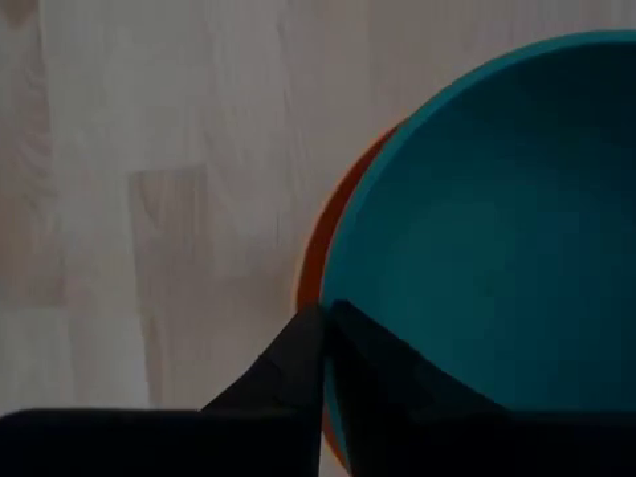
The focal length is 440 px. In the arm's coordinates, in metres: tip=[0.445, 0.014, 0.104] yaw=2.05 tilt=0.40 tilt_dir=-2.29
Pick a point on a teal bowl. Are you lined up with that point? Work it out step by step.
Teal bowl: pixel (518, 247)
Where the gripper would land: (338, 281)
Offset right in the image ~ 0.058 m
Offset up in the image ~ 0.017 m
Image right, in the arm's axes = (cos(yaw), sin(yaw)) = (cos(2.05), sin(2.05)) = (-0.461, 0.887)
Image up, in the arm's axes = (-sin(yaw), cos(yaw)) = (-0.887, -0.461)
Move = offset right * image right + offset up * image up = 0.058 * (-0.461, 0.887) + 0.017 * (-0.887, -0.461) = (-0.042, 0.044) m
Goal = tip + move = (0.445, 0.014) + (-0.042, 0.044) = (0.403, 0.058) m
Distance to move = sqrt((-0.042)**2 + 0.044**2) = 0.061 m
Lined up (within 0.02 m)? 0.061 >= 0.02, so no
